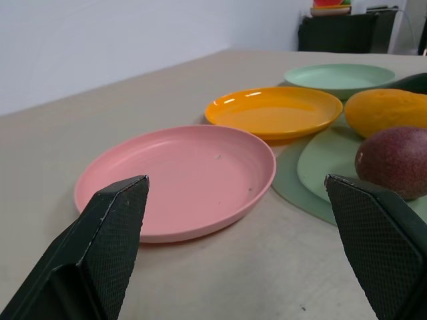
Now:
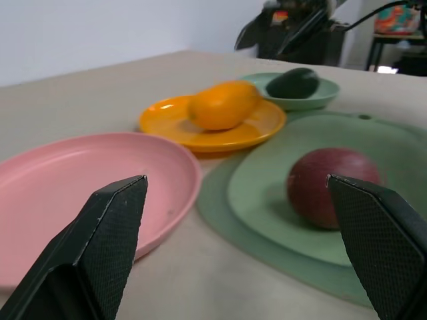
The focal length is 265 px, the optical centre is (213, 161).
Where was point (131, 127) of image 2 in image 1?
[196, 122]
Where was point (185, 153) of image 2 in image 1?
[256, 139]
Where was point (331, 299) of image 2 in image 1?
hidden
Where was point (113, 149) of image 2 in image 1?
[188, 140]
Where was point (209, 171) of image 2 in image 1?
[278, 155]
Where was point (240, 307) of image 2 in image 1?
[324, 259]
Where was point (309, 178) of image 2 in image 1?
[379, 153]
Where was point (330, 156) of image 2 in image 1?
[399, 133]
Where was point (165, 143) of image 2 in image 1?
[236, 132]
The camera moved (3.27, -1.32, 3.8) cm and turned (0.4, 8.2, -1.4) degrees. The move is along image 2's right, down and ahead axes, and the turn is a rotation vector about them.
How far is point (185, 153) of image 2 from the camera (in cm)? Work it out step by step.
Match in image 1: (256, 139)
Lens distortion: small
With the camera's turn undone = (256, 139) rotated by (-0.4, -8.2, 1.4) degrees = (218, 142)
Shift in x = 218 - 185 = 33 px
Pixels from centre = 218 - 213 = 5 px
Depth = (focal length * move right - pixels from centre * move ahead) / shift = (265 * 3.27 - 5 * 3.8) / 33 = (866.55 - 19) / 33 = 847.55 / 33 = 25.7 cm
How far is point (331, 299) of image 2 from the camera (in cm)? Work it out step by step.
Match in image 1: hidden, so can't triangulate
Depth ≈ 14.7 cm
